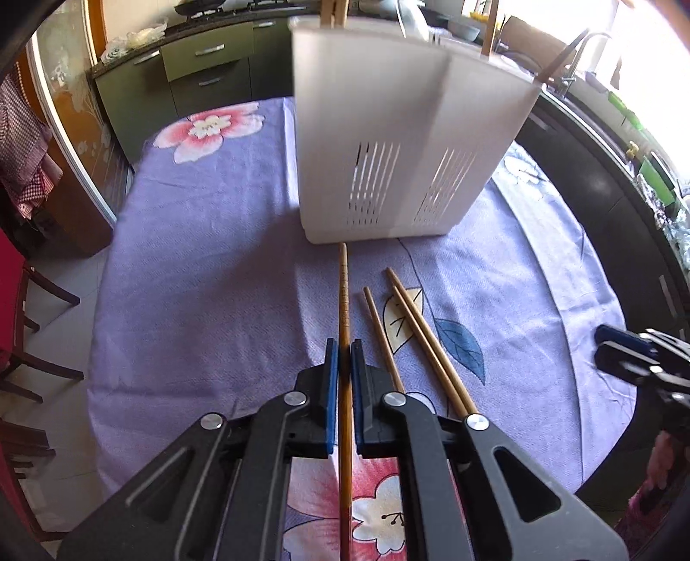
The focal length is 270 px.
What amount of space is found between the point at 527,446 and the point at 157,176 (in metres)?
0.454

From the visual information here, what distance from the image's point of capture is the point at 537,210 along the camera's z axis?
26.8cm

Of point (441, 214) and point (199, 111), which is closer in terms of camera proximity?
point (441, 214)

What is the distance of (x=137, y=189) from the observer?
0.225m

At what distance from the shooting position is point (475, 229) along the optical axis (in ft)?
0.768

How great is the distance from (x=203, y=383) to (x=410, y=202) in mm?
187

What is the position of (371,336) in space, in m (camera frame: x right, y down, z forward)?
(0.020, 0.037, 0.177)

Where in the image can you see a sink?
(562, 95)

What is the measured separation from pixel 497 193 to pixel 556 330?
0.173 m

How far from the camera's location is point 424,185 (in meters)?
0.159

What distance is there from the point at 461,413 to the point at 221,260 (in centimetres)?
21.0

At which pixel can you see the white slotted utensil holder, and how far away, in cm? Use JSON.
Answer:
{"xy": [388, 143], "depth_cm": 12.5}

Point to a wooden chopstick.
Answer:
(344, 294)

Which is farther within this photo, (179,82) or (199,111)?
(199,111)

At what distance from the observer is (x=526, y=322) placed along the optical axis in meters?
0.193

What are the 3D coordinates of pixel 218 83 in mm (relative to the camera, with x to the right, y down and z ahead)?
(-707, -1128, 1067)

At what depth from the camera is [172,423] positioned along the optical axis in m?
0.133

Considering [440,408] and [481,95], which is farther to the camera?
[440,408]

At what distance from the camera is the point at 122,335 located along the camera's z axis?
15.4 cm

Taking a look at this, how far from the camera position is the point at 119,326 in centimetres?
15.7
